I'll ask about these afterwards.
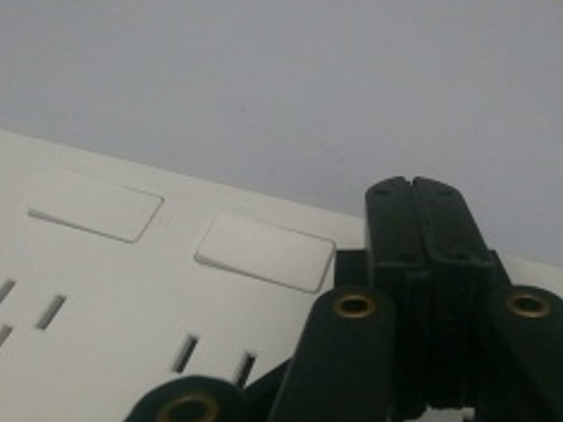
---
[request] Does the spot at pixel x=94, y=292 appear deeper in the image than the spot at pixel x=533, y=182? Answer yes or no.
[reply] no
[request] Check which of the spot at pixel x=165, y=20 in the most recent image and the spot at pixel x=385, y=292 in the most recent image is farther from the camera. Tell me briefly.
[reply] The spot at pixel x=165, y=20 in the most recent image is further.
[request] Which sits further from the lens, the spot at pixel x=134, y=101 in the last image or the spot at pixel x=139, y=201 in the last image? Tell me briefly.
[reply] The farther one is the spot at pixel x=134, y=101 in the last image.
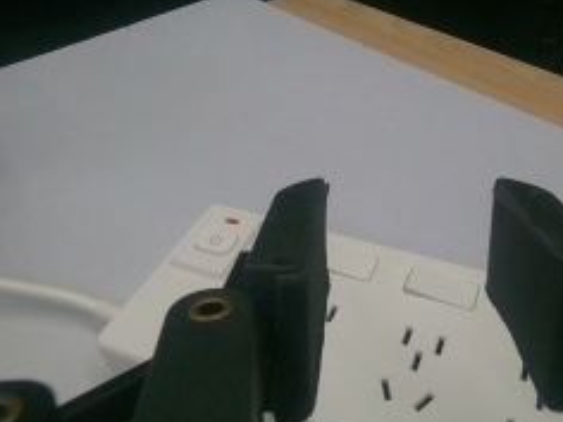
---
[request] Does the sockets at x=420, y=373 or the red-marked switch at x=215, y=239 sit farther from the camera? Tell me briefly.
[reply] It's the red-marked switch.
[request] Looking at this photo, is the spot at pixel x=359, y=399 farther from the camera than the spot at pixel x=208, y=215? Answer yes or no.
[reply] no
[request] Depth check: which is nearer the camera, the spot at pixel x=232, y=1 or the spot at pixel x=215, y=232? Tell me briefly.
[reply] That would be the spot at pixel x=215, y=232.
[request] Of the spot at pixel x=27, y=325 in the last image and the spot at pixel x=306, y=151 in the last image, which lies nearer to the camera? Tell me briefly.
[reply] It looks like the spot at pixel x=27, y=325 in the last image is nearer.
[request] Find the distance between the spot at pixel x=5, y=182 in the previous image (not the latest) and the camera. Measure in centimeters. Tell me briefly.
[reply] Maybe 13.8 centimetres.
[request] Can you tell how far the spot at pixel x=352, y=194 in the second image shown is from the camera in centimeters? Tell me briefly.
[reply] The depth is 29.2 centimetres.
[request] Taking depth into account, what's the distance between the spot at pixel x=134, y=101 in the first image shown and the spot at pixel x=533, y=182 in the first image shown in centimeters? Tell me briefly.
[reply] ~13.6 centimetres
